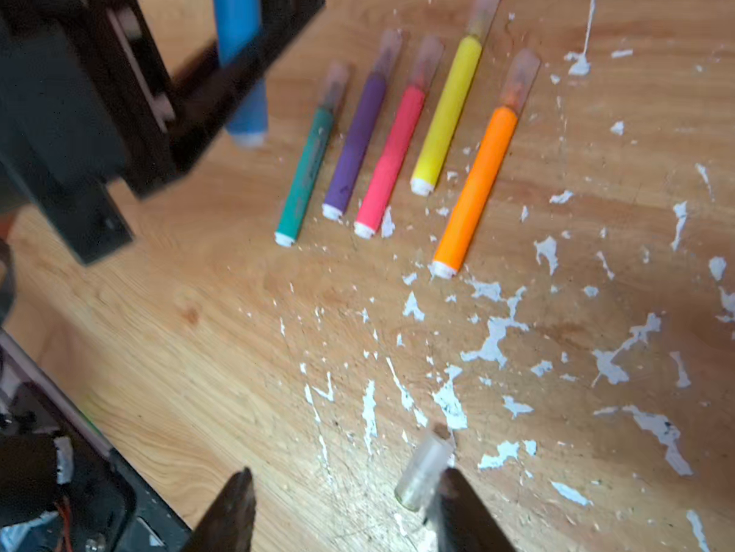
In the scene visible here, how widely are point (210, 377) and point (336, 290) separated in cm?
11.8

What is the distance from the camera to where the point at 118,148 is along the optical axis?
9.2 centimetres

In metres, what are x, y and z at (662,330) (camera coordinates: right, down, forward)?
(0.136, 0.023, 0.199)

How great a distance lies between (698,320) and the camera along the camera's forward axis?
195mm

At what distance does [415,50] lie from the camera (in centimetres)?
29.0

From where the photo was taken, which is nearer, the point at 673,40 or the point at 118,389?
the point at 673,40

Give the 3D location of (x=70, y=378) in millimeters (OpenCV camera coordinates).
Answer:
(-276, 89, 370)

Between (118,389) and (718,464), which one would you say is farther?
(118,389)

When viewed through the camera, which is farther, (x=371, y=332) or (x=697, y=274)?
(x=371, y=332)

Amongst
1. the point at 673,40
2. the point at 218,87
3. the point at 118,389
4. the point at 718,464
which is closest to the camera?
the point at 218,87

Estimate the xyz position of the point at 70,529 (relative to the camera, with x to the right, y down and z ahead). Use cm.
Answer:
(-23.0, 18.3, 31.3)

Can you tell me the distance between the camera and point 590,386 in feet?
0.677

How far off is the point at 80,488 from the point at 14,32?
353 mm

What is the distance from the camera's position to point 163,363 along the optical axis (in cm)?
32.6

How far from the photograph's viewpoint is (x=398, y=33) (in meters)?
0.300

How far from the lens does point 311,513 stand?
249 millimetres

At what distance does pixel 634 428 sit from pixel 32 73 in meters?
0.245

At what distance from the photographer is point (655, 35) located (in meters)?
0.228

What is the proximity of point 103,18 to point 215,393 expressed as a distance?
0.835 ft

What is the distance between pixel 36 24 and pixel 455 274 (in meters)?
0.206

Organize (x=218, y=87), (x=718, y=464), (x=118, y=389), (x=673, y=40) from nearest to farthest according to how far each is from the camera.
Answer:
(x=218, y=87), (x=718, y=464), (x=673, y=40), (x=118, y=389)

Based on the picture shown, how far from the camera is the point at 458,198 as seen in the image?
254 mm

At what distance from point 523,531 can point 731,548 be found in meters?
0.077
